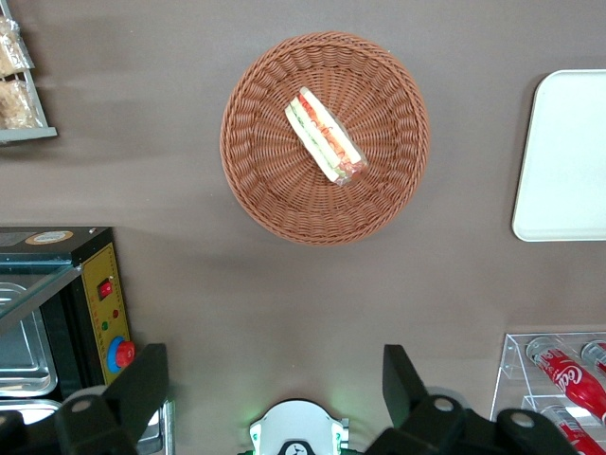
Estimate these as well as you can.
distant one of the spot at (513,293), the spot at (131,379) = spot at (513,293)
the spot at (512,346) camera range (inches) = 27.1
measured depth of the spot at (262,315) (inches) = 26.2
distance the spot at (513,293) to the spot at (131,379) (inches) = 27.2
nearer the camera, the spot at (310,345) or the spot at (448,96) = spot at (448,96)
